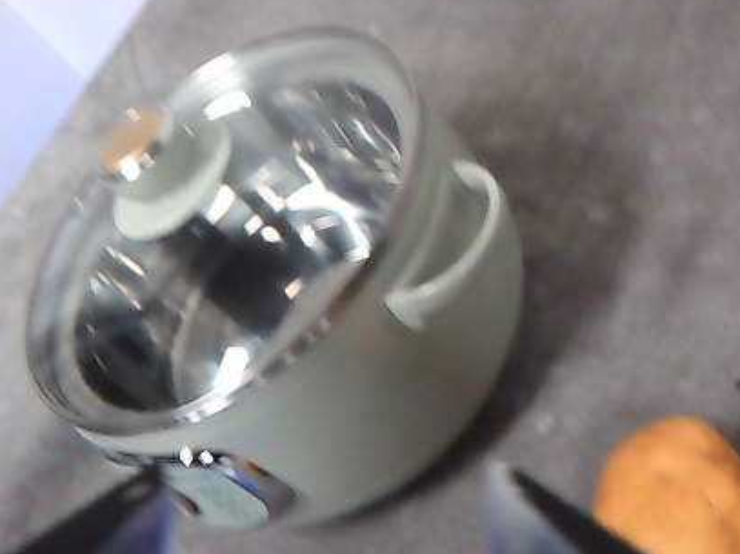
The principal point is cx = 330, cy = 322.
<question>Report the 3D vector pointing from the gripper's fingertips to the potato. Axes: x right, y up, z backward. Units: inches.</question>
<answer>5.0, -1.6, -6.3</answer>
